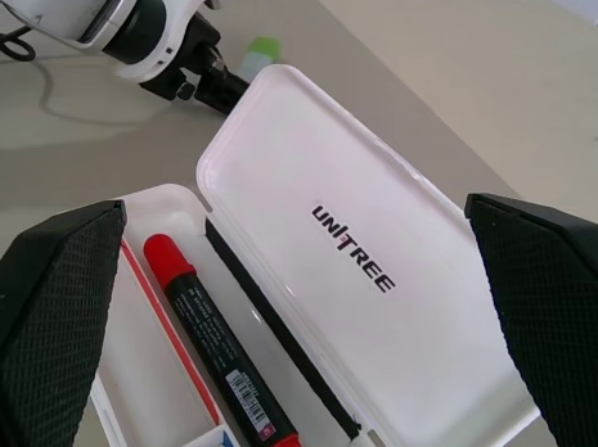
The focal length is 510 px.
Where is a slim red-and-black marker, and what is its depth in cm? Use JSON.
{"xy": [269, 432], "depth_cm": 20.3}
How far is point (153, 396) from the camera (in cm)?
22.3
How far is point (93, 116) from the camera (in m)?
0.366
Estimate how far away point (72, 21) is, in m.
0.282
